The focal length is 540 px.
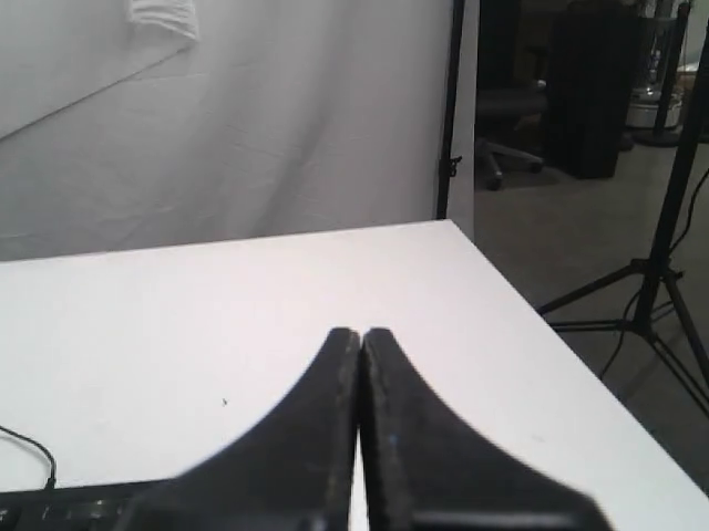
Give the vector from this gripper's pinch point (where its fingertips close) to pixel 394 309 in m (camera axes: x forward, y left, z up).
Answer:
(0.425, -0.040, -0.032)

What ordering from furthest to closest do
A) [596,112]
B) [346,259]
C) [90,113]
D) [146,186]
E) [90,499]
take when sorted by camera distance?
1. [596,112]
2. [146,186]
3. [90,113]
4. [346,259]
5. [90,499]

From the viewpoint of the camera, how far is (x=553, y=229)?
236.1 cm

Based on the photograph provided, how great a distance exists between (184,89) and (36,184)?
0.317 metres

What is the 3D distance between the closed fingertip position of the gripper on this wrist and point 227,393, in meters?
0.345

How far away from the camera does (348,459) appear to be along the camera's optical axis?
0.067 m

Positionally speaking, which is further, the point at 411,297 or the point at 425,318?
the point at 411,297

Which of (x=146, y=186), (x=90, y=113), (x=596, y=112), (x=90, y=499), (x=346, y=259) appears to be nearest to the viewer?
(x=90, y=499)

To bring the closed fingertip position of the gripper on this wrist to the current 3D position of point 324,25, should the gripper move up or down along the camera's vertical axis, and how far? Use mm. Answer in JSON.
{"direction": "up", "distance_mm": 424}

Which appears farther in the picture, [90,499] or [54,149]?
[54,149]

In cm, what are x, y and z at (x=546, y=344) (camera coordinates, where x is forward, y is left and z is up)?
(48.8, -17.2, -9.0)

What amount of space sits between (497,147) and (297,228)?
2190 millimetres

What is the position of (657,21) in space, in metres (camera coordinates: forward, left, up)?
(3.370, -1.859, 1.361)

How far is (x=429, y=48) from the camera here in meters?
1.036

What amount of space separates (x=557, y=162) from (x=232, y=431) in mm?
3027

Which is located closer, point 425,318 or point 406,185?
point 425,318

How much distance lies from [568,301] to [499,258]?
0.774 meters

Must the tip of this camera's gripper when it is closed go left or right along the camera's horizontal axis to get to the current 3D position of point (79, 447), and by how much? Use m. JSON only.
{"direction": "left", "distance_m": 0.195}

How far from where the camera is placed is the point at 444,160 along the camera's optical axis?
1.123m

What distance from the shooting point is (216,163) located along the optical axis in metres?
1.045

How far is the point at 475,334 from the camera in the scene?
0.504 metres

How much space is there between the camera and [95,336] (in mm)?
512

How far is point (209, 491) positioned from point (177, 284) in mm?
571

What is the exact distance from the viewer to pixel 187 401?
43.1cm

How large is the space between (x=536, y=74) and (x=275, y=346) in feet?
10.039

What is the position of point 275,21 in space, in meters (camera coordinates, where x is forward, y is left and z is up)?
(0.961, 0.137, 0.389)

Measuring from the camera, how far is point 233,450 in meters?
0.068
